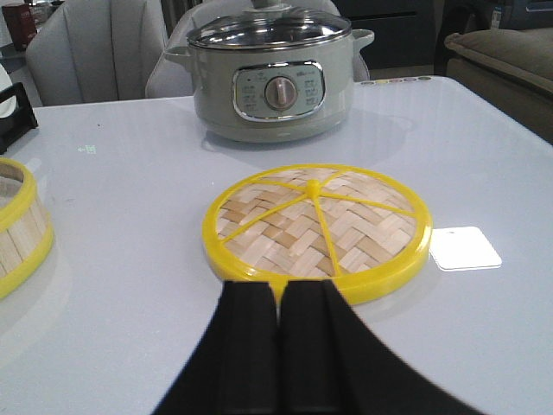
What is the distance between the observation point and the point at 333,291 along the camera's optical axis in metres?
0.105

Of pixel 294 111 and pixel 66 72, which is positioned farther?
pixel 66 72

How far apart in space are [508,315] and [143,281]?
0.977ft

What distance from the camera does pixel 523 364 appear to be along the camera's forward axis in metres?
0.284

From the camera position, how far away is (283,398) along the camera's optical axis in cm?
7.8

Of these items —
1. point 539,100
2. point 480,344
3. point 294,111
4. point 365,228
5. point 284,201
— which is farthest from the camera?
point 539,100

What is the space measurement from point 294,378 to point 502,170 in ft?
1.675

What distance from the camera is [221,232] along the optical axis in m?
0.399

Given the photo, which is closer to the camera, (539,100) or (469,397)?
(469,397)

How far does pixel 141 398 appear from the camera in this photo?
0.281m

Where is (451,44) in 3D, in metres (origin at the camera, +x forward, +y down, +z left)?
(1.585, -0.565, -0.656)

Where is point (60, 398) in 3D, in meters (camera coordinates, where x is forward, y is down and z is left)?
(0.285, 0.133, 0.142)

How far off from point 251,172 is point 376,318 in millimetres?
279

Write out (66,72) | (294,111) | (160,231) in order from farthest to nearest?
(66,72) → (294,111) → (160,231)

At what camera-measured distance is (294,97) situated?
0.547 meters

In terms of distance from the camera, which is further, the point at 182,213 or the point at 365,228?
the point at 182,213

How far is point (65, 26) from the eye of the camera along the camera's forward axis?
4.623 feet

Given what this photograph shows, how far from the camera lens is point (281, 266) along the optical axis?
0.348 m

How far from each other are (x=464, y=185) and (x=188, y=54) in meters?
0.401

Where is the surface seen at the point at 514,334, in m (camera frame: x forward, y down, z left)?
(0.305, 0.097, -0.171)

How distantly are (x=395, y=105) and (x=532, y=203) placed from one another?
338 mm

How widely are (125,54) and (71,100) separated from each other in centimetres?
25.7

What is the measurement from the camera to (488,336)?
305mm
